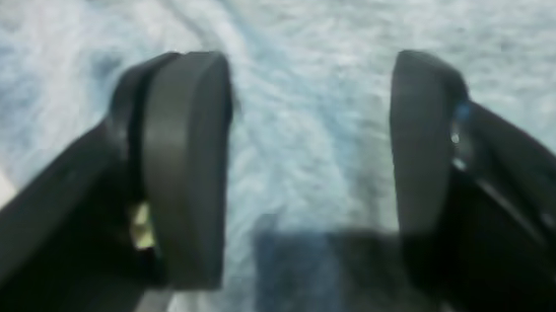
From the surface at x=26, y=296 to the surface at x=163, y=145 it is 2.9 cm.
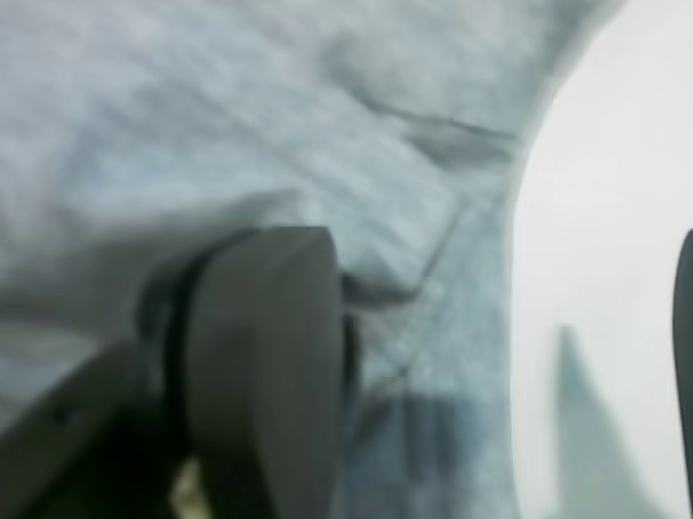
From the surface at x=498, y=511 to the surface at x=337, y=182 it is 8.1 cm.
